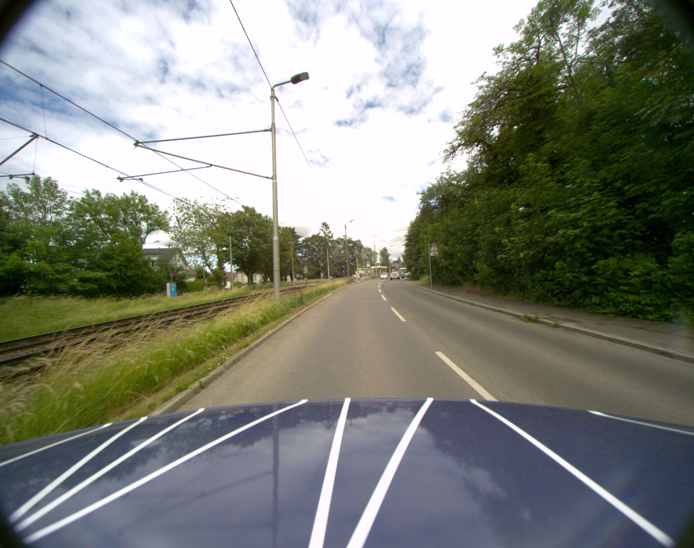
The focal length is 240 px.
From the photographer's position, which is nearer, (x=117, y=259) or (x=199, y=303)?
(x=199, y=303)

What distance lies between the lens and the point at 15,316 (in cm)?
1210

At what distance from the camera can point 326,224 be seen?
76.0 meters

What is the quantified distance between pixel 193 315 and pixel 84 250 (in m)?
26.1

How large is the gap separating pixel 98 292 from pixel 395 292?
34594 millimetres

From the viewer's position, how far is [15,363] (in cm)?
599

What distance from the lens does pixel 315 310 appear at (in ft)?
37.0

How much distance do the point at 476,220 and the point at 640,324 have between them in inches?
345

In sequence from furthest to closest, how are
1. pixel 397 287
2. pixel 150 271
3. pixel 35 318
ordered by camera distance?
1. pixel 150 271
2. pixel 397 287
3. pixel 35 318

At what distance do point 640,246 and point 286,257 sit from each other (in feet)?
151

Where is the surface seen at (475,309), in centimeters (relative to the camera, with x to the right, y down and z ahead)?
(525, 135, 1003)

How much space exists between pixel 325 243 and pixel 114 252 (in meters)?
50.9

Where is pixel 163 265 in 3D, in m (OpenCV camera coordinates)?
(-33.38, -2.00, 44.10)

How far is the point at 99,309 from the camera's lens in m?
15.4

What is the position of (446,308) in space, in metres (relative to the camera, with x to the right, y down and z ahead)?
(4.22, 1.38, 10.48)

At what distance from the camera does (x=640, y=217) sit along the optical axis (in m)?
6.09

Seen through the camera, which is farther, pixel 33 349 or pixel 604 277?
pixel 33 349

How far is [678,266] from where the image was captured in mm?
5152

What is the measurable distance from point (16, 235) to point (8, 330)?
71.5 feet

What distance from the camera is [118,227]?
3705 centimetres

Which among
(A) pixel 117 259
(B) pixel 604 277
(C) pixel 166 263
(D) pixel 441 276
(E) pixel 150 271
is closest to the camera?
(B) pixel 604 277

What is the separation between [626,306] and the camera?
6360mm

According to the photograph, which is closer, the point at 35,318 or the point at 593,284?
the point at 593,284
